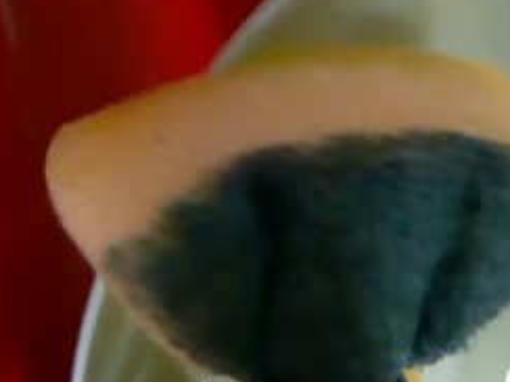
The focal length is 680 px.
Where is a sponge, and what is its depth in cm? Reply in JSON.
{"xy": [316, 201], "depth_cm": 7.7}
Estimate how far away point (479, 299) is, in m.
0.087
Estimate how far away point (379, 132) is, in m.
0.080
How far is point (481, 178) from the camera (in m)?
0.084
